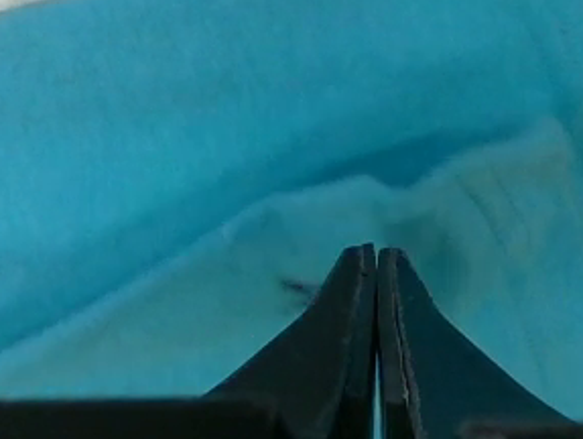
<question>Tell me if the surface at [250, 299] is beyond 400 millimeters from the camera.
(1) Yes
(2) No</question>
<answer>2</answer>
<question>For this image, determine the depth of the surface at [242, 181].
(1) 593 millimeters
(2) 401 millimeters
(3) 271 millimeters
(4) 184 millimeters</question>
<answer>4</answer>
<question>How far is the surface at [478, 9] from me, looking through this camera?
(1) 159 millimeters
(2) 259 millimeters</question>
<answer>1</answer>
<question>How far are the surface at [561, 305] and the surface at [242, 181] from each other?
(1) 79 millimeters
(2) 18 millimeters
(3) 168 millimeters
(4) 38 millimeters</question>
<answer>1</answer>
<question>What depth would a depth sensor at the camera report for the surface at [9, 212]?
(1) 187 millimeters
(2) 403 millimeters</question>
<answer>1</answer>
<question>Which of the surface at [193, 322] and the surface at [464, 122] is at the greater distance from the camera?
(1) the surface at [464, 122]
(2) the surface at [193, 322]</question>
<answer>2</answer>
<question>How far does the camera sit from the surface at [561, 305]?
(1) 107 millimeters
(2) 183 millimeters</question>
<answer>2</answer>
